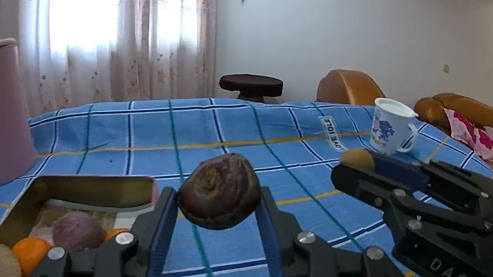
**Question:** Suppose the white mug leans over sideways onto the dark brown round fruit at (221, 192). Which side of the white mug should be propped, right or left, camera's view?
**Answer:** left

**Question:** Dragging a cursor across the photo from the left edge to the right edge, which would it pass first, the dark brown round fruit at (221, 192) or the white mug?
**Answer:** the dark brown round fruit

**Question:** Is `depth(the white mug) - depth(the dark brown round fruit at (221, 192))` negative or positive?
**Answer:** positive

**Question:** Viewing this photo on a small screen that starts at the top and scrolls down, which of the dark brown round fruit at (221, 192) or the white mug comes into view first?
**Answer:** the white mug

